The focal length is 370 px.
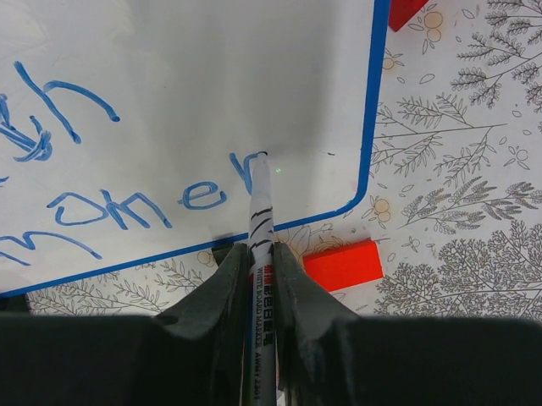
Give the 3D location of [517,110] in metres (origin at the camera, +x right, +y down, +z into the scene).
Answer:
(0.172, -0.065, 0.258)

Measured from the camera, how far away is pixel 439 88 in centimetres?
25.4

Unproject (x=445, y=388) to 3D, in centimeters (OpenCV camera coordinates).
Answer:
(1.4, 1.5, 3.0)

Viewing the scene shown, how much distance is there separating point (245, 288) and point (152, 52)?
0.282 ft

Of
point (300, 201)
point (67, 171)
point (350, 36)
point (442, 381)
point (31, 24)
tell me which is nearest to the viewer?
point (442, 381)

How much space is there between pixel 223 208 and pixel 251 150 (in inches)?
1.76

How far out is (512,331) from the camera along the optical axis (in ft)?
0.11

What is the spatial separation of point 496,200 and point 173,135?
231 mm

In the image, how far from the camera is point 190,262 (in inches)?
10.01

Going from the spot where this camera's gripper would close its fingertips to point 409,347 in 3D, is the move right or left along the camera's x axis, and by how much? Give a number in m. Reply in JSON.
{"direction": "right", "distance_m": 0.017}

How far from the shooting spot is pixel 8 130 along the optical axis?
138 millimetres

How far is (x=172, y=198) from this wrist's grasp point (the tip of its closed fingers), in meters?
0.07

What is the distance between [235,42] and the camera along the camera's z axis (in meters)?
0.13

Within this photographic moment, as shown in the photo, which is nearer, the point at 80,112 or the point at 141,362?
the point at 141,362

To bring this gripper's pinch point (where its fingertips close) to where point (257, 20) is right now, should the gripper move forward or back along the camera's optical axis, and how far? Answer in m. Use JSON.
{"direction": "back", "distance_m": 0.024}

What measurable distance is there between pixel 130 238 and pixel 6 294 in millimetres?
98

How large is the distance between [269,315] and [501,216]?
0.23m

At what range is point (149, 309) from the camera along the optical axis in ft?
0.84

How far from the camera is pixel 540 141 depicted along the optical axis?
10.28 inches

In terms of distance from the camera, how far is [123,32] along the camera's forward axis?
0.12 meters

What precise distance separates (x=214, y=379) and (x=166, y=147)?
0.406 feet

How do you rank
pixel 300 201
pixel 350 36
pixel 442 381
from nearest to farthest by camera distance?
pixel 442 381
pixel 350 36
pixel 300 201

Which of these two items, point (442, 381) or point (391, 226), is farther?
point (391, 226)

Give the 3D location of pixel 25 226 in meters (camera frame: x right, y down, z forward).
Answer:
(-0.125, 0.012, 0.182)

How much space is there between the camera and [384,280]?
0.863 feet

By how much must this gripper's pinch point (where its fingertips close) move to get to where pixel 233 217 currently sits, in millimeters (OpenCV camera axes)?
(-18, -11, 63)

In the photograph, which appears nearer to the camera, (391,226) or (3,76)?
(3,76)
